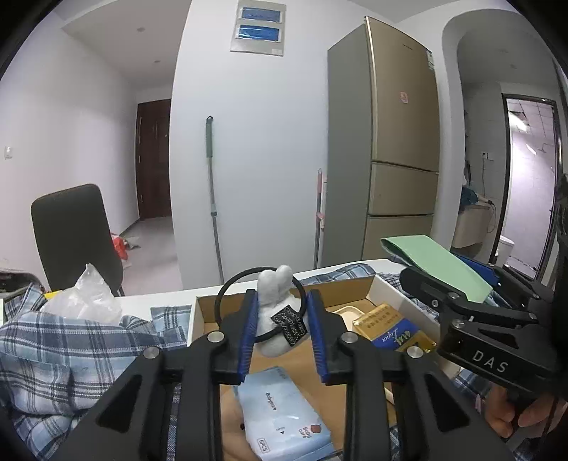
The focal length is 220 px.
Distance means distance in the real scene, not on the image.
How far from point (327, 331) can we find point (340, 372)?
21 millimetres

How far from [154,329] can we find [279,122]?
4.068ft

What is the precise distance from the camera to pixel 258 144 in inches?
45.83

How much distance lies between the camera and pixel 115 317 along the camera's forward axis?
0.19 meters

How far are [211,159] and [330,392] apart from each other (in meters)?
1.19

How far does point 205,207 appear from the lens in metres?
1.19

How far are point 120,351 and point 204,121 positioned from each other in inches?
47.52

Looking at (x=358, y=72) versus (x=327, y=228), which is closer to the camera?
(x=358, y=72)

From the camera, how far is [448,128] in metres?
1.03

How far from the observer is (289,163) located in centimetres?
125.2

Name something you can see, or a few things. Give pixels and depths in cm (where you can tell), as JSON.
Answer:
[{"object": "small white plush toy", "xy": [273, 284], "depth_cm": 11.4}, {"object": "dark chair", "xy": [71, 231]}, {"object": "blue wipes pack", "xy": [280, 415], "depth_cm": 9.7}, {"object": "open cardboard box", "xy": [206, 312], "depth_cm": 22.9}, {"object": "plastic bag", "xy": [85, 298]}]

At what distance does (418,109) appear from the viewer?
0.82m

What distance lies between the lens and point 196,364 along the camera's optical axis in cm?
5.8

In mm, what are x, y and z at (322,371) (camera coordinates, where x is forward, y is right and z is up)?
(64, 13, -45)

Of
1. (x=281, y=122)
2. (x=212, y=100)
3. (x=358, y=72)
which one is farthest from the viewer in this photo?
(x=281, y=122)

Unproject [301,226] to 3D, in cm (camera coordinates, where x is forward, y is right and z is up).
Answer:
(140.6, 11.6, 8.1)

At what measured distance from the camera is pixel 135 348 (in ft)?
0.50

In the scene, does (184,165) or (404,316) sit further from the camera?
(184,165)
